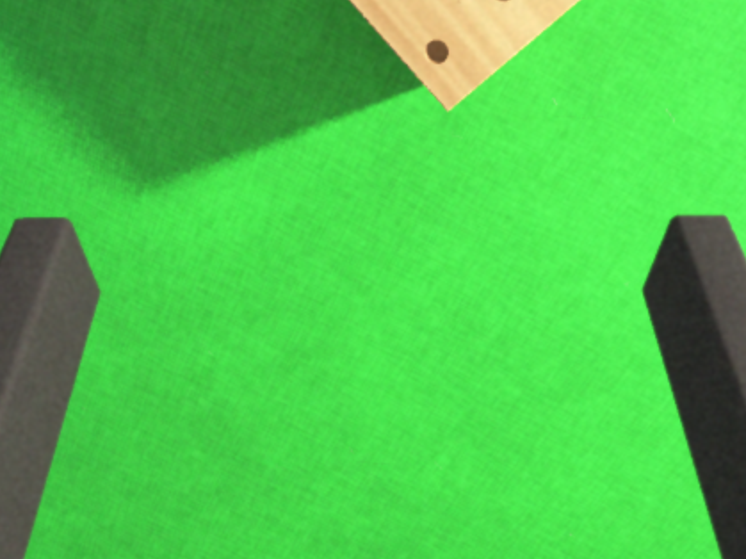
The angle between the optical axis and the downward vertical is 28 deg.
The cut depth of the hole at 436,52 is 4 mm.
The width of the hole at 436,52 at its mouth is 7 mm.
